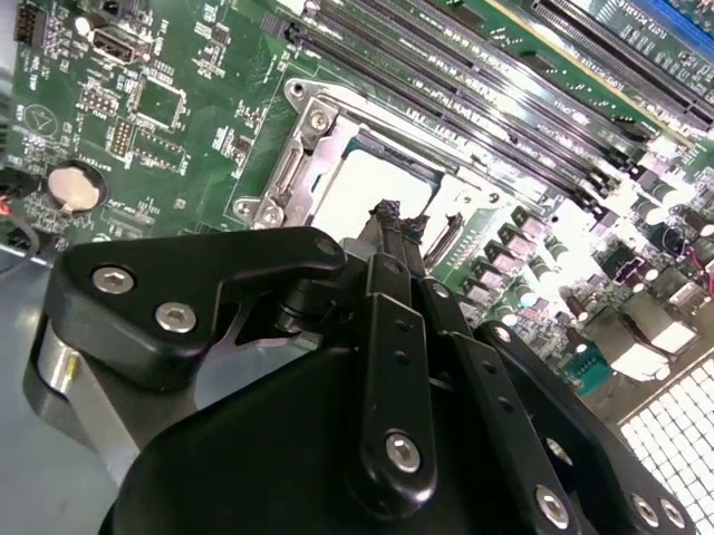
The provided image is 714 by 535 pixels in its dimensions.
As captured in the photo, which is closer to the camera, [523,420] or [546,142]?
[523,420]

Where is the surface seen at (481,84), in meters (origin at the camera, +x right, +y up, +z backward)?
(0.048, 0.068, -0.166)

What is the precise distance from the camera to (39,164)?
18.3 cm

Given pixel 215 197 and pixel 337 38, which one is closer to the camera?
pixel 337 38

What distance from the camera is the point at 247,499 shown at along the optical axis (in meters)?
0.054

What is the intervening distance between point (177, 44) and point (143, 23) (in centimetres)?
1.3

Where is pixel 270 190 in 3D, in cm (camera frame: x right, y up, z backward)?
(-3.5, 3.1, -18.4)

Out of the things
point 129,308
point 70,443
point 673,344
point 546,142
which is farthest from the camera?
point 673,344

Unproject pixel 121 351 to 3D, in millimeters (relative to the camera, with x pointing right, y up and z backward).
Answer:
(-36, -13, -67)

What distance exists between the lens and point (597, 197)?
0.182 metres

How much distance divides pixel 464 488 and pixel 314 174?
0.135 m

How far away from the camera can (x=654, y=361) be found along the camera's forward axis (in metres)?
0.208

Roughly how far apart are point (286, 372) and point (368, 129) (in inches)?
4.79

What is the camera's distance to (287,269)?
0.099 meters

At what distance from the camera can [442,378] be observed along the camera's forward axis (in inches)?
3.81

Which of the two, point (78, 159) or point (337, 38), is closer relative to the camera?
point (337, 38)

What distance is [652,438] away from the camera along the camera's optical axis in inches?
8.09

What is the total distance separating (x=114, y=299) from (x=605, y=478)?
0.092 m

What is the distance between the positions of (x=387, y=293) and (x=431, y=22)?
0.105 metres

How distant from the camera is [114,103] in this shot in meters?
0.170

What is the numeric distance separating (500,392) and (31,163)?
0.202 metres

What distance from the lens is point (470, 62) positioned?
161 millimetres

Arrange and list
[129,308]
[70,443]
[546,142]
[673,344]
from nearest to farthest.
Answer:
[129,308] < [70,443] < [546,142] < [673,344]
